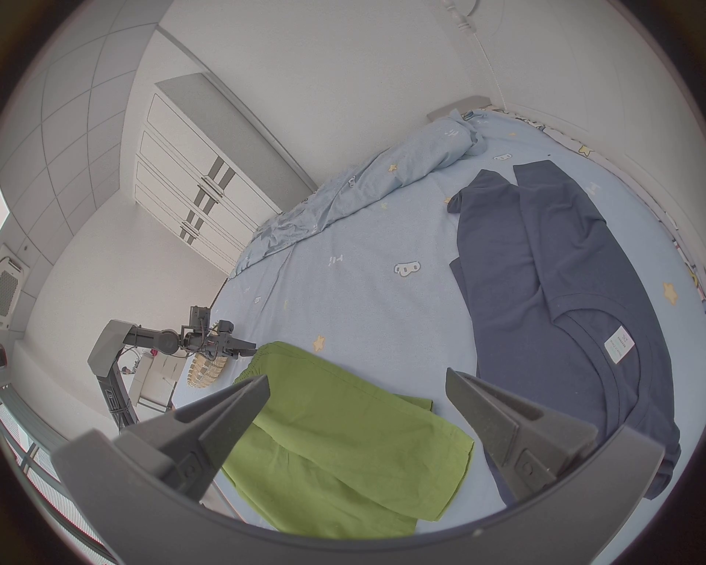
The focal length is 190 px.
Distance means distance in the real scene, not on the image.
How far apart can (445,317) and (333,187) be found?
0.723 m

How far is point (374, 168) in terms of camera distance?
2.065 feet

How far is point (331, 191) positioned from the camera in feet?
2.480

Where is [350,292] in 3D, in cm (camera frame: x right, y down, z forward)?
(-0.2, 2.0, 41.3)

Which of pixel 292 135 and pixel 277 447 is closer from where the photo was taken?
pixel 277 447

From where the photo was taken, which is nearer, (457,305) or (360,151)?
(457,305)

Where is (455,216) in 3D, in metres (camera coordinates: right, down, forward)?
(0.217, -0.138, 0.355)

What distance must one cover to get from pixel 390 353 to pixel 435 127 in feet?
2.455

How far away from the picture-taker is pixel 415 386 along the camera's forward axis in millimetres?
226

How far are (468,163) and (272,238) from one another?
0.915 m

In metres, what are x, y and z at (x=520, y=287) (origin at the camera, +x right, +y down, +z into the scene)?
(0.226, 0.006, 0.203)

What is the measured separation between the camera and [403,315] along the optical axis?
30.3 centimetres

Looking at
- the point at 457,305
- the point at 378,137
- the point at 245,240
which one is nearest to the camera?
the point at 457,305

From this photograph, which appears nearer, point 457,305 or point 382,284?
point 457,305

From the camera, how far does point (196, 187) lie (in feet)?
4.060

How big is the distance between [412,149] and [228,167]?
1.289m

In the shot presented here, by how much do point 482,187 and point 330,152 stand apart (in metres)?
1.470

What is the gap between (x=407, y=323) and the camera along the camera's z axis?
0.291 m

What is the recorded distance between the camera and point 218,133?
97.0 cm

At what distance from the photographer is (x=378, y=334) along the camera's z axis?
12.19 inches

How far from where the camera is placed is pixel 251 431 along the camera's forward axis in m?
0.302

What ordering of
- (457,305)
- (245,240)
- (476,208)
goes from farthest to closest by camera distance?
(245,240) > (476,208) > (457,305)

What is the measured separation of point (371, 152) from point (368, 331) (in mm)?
1534
